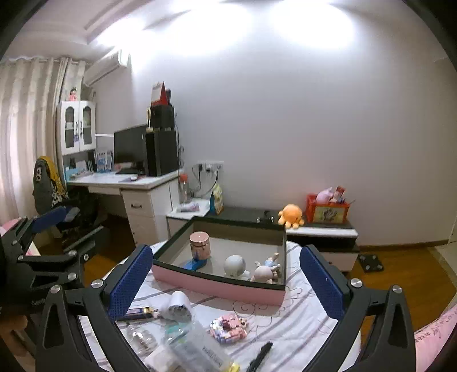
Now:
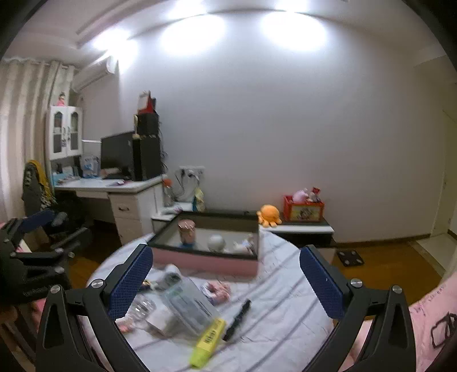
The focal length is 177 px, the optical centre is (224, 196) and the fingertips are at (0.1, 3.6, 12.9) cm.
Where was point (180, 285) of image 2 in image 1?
[187, 328]
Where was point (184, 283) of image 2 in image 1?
[191, 325]
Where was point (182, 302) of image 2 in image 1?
[187, 349]
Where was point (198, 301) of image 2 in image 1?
[206, 348]
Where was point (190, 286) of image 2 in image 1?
[199, 329]
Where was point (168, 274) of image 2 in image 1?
[174, 306]
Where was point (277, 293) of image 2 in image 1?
[304, 330]
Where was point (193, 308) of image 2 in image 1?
[201, 356]
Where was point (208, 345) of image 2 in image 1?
out of view
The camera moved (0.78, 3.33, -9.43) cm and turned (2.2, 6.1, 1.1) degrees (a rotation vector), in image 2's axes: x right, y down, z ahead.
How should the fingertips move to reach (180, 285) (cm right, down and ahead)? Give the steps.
Match in image 1: (187, 328)
Lens distortion: too large to triangulate
Depth ≈ 24.5 cm
Right of the camera ≈ -6.9 cm
Down from the camera ≈ 14.0 cm
Offset = (right, down, depth) − fingertips = (-6.9, 14.0, 24.5) − (0.1, 3.6, 12.9) = (-7.0, 10.4, 11.6) cm
Between the fingers? no
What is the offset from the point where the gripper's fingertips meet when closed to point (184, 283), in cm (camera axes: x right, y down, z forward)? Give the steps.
Match in image 1: (191, 325)
Lens distortion: too large to triangulate
Depth ≈ 24.8 cm
Right of the camera ≈ -6.4 cm
Down from the camera ≈ 13.7 cm
Offset = (right, down, depth) − fingertips = (-6.4, 13.7, 24.8) − (0.1, 3.6, 12.9) = (-6.5, 10.1, 11.9) cm
Between the fingers? no
